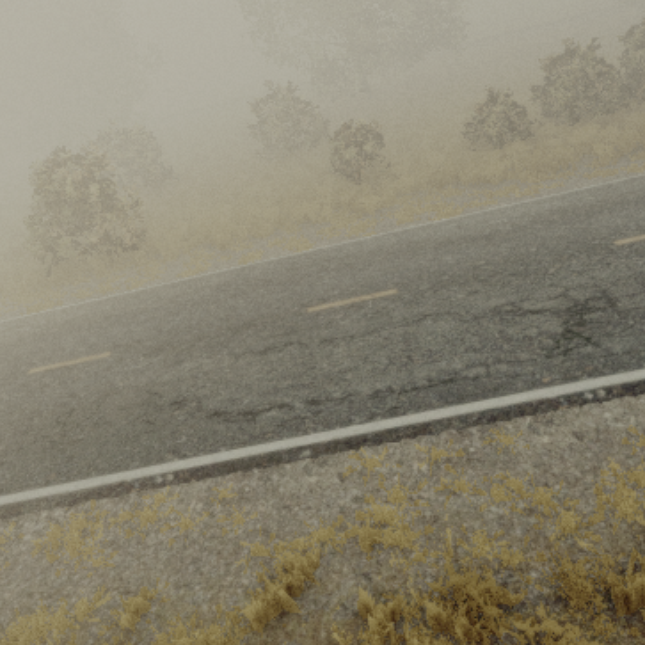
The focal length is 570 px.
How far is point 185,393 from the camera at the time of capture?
951 cm

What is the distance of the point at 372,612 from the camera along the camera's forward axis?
5.38 m

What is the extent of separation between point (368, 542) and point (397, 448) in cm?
155

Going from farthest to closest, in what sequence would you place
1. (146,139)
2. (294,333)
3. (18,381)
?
(146,139)
(18,381)
(294,333)

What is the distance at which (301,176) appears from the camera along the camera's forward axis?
21.8 m

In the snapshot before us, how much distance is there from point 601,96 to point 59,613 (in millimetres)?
20575

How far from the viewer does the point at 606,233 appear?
36.4 feet

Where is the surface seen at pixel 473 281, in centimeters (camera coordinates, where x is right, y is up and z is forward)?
(277, 79, 1060)

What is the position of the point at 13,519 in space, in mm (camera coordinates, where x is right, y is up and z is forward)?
(-4328, -2723, 8039)

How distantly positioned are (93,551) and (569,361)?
6.75 m

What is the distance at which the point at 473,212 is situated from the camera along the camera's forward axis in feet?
46.2

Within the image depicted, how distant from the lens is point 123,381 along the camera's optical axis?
10.3 meters

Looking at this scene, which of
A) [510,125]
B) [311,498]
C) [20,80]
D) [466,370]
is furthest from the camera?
[20,80]

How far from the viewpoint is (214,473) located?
7903mm

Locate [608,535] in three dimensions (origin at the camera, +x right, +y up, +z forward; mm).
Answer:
(2813, -2076, 5948)

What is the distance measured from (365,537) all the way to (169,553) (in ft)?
7.82

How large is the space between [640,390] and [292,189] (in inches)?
572

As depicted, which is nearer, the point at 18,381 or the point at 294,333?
the point at 294,333

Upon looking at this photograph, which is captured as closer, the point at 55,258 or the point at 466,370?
the point at 466,370

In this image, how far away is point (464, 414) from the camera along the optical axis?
773 centimetres

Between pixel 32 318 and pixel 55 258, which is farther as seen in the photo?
pixel 55 258

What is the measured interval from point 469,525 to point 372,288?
5.70m
